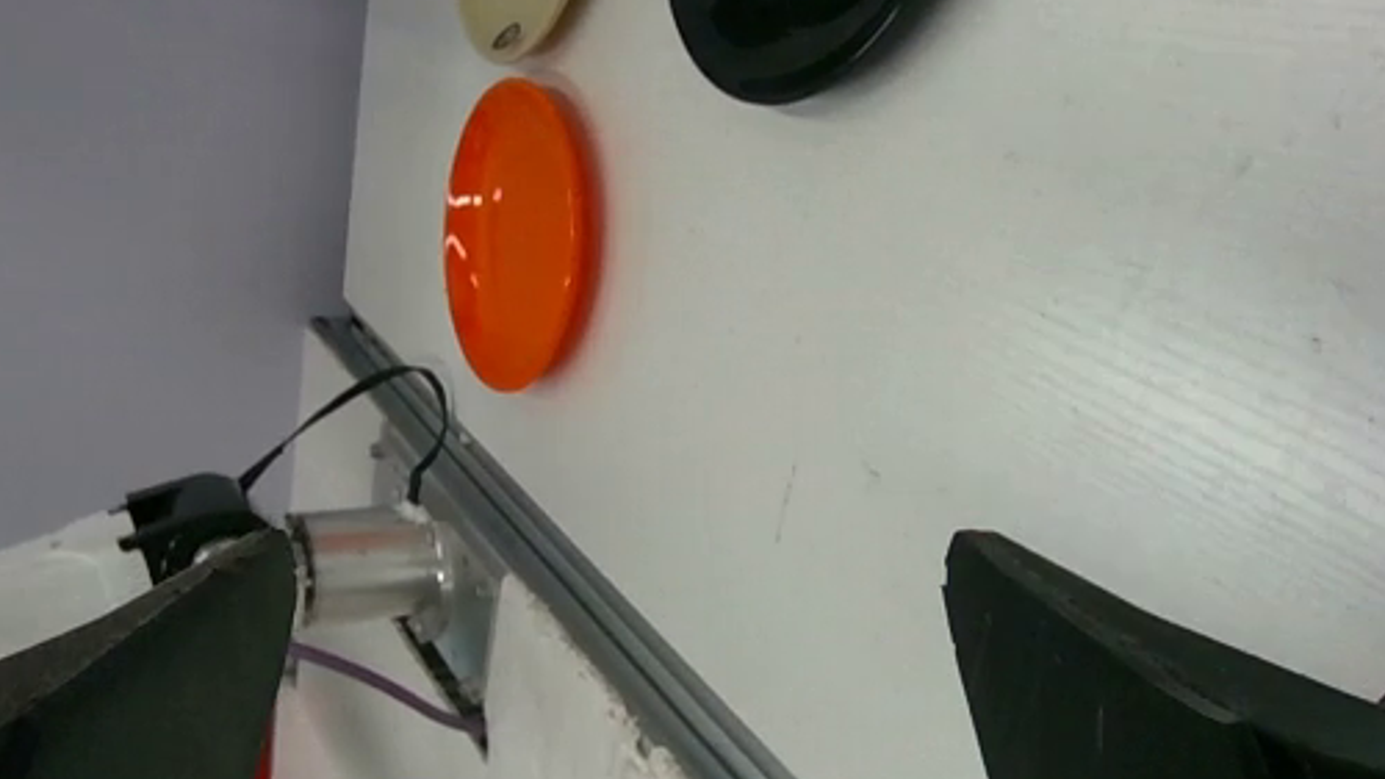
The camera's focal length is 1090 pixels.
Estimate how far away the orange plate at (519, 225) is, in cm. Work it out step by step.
Physical size ≈ 14.6 cm
Opposite edges: (519, 81), (519, 389)
Size in pixels = 389 - 81 = 308 px
Distance = focal length · physical size / size in pixels = 1090 · 14.6 / 308 = 51.7 cm
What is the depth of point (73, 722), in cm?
8.9
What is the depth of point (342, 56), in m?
0.802
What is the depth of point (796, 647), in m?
0.375
